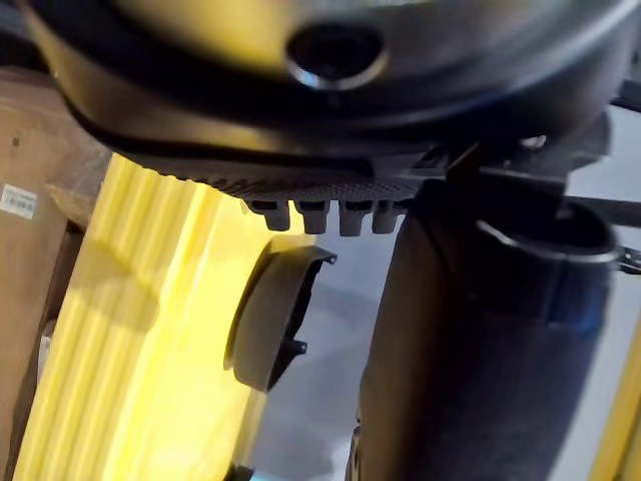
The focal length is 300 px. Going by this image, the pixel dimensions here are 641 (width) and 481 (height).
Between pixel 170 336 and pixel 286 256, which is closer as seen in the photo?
pixel 170 336

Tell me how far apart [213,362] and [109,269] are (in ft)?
0.440

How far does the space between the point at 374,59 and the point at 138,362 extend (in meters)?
0.157

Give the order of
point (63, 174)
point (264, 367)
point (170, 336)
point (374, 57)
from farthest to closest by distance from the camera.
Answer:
1. point (63, 174)
2. point (264, 367)
3. point (170, 336)
4. point (374, 57)

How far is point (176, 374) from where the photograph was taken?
0.592 ft

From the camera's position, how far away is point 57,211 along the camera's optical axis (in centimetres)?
34.0

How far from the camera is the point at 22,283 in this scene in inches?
13.96

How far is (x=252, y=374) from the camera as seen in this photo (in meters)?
0.262

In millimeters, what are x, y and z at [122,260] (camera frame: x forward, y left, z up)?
(135, 93, -1)

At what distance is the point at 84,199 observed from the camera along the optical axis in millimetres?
302

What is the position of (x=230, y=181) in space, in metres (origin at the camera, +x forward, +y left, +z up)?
(0.070, 0.024, 0.018)

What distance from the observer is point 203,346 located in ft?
0.692

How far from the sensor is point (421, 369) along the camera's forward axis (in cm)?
4.9

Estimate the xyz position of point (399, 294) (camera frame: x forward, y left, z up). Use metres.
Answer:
(0.056, -0.012, -0.007)

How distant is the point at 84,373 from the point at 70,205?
0.265 metres

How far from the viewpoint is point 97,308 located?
0.449ft

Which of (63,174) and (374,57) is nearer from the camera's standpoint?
(374,57)

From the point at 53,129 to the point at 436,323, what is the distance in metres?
0.467

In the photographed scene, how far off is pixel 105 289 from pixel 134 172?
0.176ft

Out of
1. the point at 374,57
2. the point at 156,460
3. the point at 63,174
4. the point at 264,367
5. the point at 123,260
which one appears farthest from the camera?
the point at 63,174

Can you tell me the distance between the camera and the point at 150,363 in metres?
0.150

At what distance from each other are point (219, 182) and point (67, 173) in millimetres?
361

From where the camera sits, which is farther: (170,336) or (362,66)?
(170,336)
